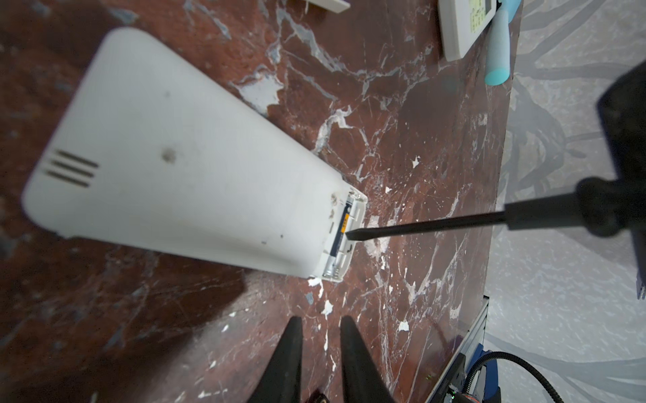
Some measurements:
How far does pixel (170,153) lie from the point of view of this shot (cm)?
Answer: 6.7 cm
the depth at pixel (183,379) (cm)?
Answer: 9.2 cm
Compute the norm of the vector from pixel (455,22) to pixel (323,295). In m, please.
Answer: 0.234 m
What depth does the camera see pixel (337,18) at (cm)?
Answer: 12.4 cm
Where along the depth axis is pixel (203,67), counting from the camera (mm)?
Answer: 83 mm
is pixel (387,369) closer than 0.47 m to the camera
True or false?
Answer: true
